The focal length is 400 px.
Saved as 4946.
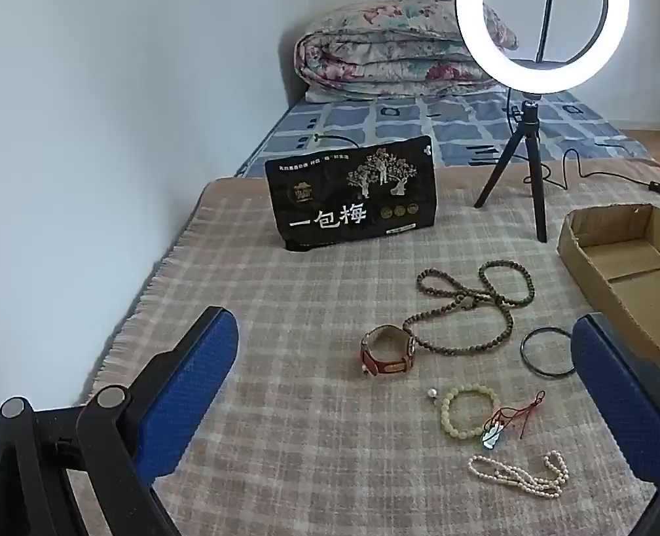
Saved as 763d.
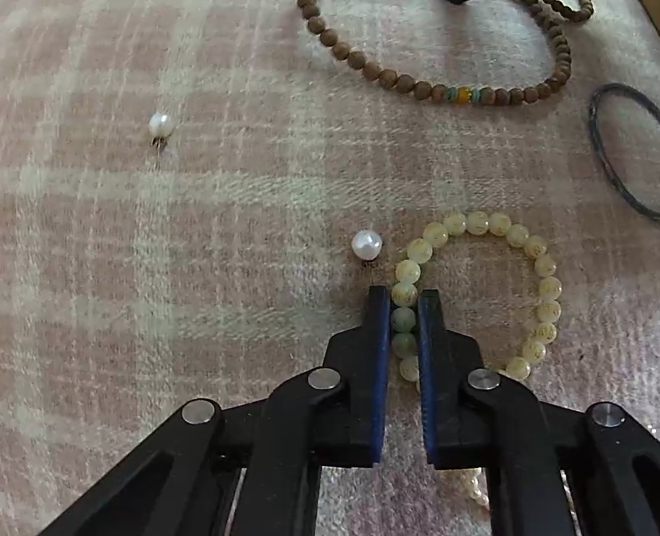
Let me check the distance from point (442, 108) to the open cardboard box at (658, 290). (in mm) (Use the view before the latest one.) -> 884 mm
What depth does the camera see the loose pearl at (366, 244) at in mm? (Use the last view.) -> About 117 mm.
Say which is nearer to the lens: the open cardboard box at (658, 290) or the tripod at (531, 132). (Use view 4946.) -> It's the open cardboard box.
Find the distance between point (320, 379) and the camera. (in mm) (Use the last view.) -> It's roughly 84 mm from the lens.
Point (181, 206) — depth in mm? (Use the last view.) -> Its depth is about 116 mm.
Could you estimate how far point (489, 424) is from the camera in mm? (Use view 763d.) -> Around 71 mm.
